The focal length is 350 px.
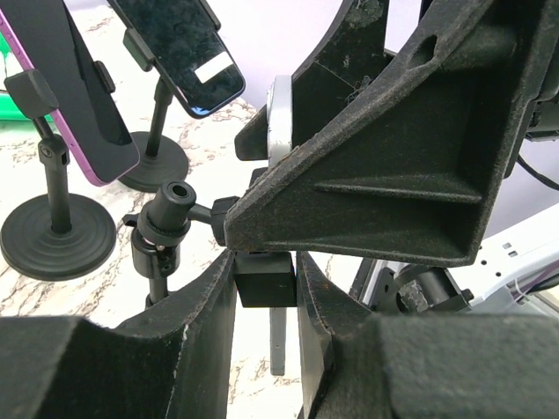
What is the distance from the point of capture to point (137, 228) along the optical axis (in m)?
0.186

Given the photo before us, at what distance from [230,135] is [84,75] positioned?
1.245 feet

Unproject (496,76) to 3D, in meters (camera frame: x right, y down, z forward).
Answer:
(0.054, -0.033, 0.084)

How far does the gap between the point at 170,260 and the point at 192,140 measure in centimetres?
42.4

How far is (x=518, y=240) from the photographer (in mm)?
371

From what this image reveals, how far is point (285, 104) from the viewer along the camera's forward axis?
0.425 ft

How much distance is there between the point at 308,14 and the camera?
0.604 meters

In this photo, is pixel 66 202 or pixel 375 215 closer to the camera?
pixel 375 215

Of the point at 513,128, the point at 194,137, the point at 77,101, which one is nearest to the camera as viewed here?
the point at 513,128

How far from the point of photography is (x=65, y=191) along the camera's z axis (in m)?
0.339

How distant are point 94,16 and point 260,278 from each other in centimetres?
78.4

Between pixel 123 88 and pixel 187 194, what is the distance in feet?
1.694

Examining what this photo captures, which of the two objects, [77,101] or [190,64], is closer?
[77,101]

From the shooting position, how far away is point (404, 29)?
54.9 cm

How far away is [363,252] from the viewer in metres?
0.113

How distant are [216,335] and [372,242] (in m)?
0.057

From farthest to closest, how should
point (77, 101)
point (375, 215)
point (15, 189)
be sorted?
point (15, 189) > point (77, 101) > point (375, 215)

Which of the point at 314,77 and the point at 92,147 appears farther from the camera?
the point at 92,147

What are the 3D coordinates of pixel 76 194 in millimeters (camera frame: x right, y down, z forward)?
(-250, -18, 423)

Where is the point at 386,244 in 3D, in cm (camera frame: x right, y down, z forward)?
(3.5, 1.1, 11.3)

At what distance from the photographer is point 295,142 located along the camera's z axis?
18.2 centimetres

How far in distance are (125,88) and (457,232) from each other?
0.623m

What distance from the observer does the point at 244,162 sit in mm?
602
